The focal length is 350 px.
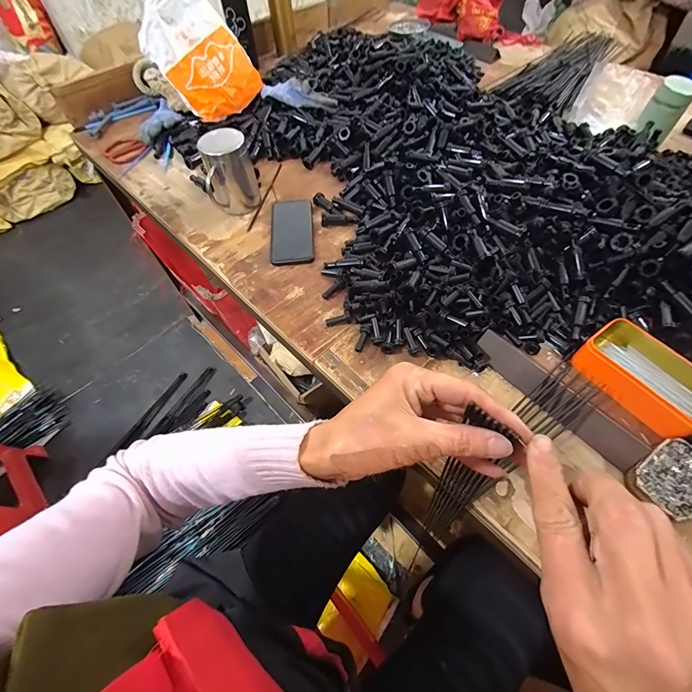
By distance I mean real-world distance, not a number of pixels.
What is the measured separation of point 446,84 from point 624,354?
2.267ft

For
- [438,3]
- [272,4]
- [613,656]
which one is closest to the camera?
[613,656]

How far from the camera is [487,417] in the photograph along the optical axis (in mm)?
217

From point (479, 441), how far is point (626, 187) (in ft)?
1.728

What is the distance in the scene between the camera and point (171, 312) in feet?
4.732

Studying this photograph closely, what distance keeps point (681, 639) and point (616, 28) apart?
232.2 cm

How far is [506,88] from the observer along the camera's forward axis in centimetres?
80.8

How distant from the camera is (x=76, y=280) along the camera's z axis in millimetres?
1479

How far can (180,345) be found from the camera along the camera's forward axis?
1395 mm

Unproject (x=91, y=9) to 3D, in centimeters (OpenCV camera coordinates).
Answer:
(-124.7, -165.1, 170.3)

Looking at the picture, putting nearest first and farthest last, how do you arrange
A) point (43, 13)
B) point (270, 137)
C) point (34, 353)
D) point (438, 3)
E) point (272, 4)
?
point (270, 137) < point (272, 4) < point (438, 3) < point (34, 353) < point (43, 13)

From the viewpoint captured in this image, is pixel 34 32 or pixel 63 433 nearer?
pixel 63 433

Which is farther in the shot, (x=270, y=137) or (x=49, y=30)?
(x=49, y=30)

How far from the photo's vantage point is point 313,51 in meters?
0.967

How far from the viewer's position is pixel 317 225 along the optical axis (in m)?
0.635

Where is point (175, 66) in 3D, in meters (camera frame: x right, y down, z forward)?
(-0.348, -0.569, 0.708)

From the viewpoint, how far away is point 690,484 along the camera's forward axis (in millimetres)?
372

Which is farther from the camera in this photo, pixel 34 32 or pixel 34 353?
pixel 34 32

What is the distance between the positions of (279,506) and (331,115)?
0.797 meters

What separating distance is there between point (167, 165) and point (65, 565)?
770mm

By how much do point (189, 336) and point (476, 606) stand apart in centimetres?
133.0

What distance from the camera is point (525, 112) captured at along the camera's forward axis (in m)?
0.722

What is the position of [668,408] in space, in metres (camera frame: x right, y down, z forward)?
(0.370, 0.072, 0.399)
